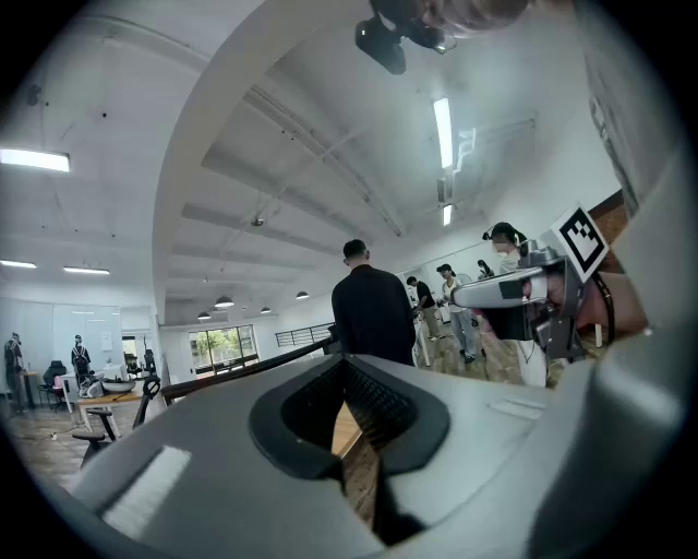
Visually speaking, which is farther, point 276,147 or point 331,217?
point 331,217

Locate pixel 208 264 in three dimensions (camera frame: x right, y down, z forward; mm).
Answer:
(-4181, -365, 4152)

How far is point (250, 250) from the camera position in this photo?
4.554 m

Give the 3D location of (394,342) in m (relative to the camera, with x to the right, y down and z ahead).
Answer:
(0.290, 0.400, 0.945)

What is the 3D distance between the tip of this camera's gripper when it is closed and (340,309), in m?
0.917

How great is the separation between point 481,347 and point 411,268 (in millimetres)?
3802

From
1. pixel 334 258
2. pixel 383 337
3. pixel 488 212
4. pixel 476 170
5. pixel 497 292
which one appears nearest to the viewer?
pixel 497 292

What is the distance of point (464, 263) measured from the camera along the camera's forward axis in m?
5.019

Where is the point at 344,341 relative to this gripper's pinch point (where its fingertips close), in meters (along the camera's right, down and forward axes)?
(-0.024, 0.347, 0.874)

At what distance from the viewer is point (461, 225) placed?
5083mm

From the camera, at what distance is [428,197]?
4.002 m

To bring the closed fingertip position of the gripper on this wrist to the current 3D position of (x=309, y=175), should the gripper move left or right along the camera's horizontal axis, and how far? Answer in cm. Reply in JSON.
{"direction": "left", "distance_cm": 67.7}

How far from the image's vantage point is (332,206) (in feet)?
12.287

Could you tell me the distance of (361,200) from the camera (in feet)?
12.298

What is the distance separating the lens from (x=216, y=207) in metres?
2.647

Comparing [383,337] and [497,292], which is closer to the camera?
[497,292]

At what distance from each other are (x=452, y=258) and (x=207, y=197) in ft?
22.751

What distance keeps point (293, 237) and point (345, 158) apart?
292.9cm

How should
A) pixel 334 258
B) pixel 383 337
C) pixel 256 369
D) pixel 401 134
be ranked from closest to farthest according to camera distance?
pixel 383 337 < pixel 256 369 < pixel 401 134 < pixel 334 258

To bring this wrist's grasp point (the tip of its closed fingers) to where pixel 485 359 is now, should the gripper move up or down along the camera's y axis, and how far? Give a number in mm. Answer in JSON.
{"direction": "down", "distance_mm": 1268}

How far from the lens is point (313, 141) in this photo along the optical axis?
1.739 m

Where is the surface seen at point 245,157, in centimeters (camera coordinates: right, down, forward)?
(-149.6, -177.2, 191.0)

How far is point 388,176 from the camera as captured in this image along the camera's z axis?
9.945 feet

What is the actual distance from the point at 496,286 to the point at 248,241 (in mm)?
4968

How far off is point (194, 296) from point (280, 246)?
4.290m

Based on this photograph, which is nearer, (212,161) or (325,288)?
(212,161)

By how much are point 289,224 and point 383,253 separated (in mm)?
3810
